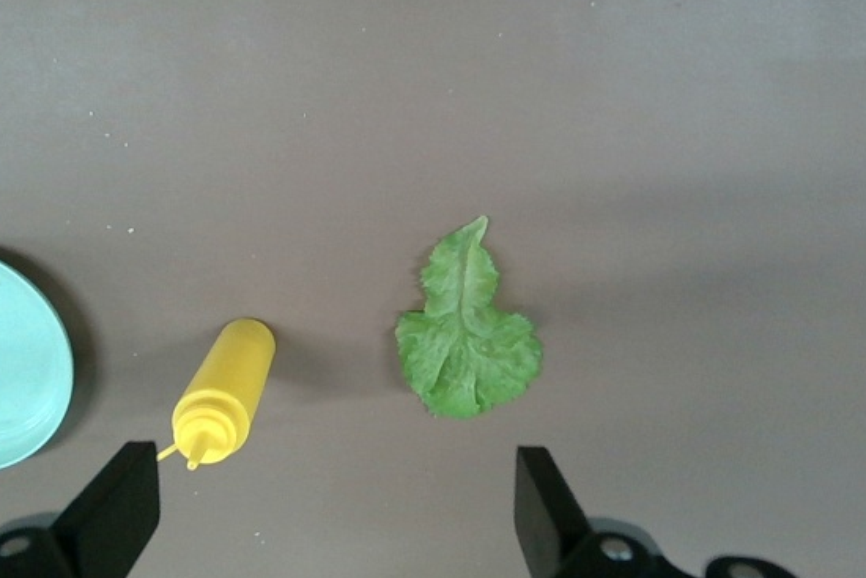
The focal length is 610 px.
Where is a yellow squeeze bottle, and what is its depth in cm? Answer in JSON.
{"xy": [213, 414], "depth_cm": 36.1}
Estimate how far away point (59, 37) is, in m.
0.46
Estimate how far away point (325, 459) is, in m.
0.53
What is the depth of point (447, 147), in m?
0.47
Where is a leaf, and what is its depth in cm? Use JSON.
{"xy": [471, 353], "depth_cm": 50.1}
